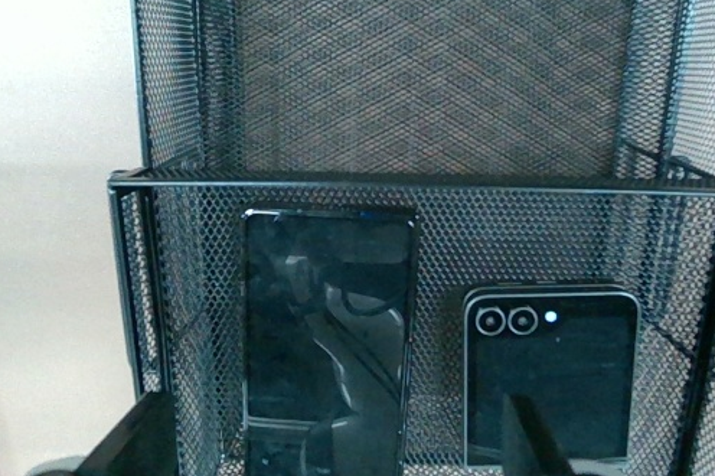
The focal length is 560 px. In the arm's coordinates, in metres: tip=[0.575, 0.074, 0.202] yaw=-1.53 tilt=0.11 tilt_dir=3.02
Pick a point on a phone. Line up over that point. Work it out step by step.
Phone: at (330, 274)
Spot straight below the gripper: (356, 311)
Offset right in the picture ≈ -0.009 m
Offset up in the picture ≈ 0.016 m
Picture right, in the arm's axes = (cos(yaw), sin(yaw)) = (cos(-1.53), sin(-1.53)) = (0.041, -0.999)
Picture up, in the arm's axes = (-sin(yaw), cos(yaw)) = (0.999, 0.041)
Move = offset right · picture right + offset up · picture up = -0.009 · (0.041, -0.999) + 0.016 · (0.999, 0.041) = (0.016, 0.010) m
Goal = tip + move = (0.575, 0.074) + (0.016, 0.010) = (0.591, 0.084) m
Distance to move = √(0.016² + 0.010²) = 0.019 m
Lined up before the move (within 0.02 m)? 0.019 < 0.02, so yes
